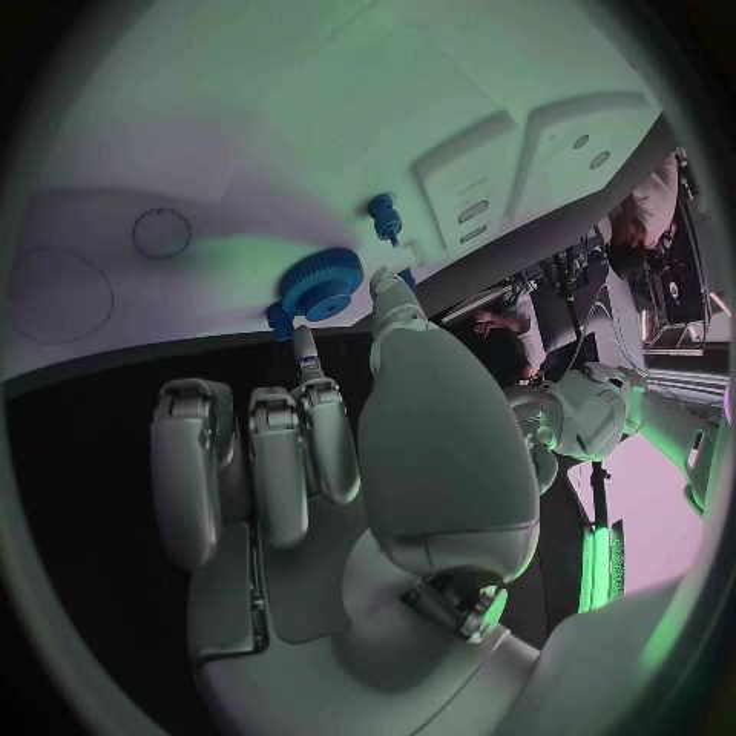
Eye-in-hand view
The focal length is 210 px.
* **the small blue peg @ x=384, y=215 depth value:** 9.0 centimeters.
* **camera-to-pixel x=213, y=249 distance:** 7.1 centimeters.
* **the gear @ x=319, y=282 → the small blue peg @ x=384, y=215 length:** 5.3 centimeters.
* **depth of pixel x=207, y=279:** 8.5 centimeters.
* **further back: pixel x=459, y=216 or pixel x=266, y=235:** Pixel x=459, y=216.
* **nearer to lens (the gear @ x=319, y=282 / pixel x=402, y=177):** Pixel x=402, y=177.
* **pixel x=304, y=235 depth:** 9.5 centimeters.
